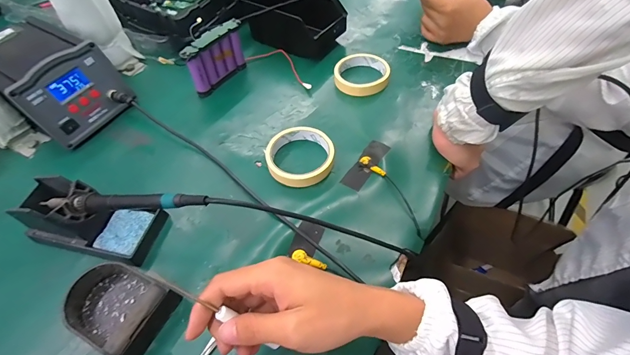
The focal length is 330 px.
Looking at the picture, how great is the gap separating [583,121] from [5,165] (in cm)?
87.2

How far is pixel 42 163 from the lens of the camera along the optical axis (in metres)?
0.487

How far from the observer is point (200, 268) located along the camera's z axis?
38.3 cm

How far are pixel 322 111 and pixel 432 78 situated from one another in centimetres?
19.4

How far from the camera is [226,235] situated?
40.4cm

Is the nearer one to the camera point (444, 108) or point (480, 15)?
point (444, 108)

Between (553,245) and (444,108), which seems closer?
(444,108)

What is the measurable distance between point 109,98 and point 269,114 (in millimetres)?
242

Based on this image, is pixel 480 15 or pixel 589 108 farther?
pixel 480 15

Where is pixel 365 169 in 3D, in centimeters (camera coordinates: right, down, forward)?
(6.7, -1.0, 44.0)

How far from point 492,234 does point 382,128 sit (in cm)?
73.3

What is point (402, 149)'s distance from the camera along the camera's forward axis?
0.454 meters

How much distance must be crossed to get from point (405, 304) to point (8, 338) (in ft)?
1.362

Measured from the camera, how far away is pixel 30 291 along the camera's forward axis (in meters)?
0.391

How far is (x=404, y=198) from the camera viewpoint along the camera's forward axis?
406 millimetres

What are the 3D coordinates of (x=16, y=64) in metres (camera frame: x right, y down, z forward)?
(-0.400, -0.151, 0.454)

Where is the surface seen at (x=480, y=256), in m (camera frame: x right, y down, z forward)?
(0.541, 0.258, 1.086)

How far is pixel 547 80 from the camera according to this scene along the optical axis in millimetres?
314

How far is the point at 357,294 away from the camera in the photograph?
25.0 centimetres

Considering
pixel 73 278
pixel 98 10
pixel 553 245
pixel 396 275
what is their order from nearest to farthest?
pixel 396 275, pixel 73 278, pixel 98 10, pixel 553 245

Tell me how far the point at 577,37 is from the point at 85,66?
58.7 centimetres

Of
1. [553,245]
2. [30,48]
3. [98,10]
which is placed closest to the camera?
[30,48]

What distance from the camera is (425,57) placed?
591 millimetres
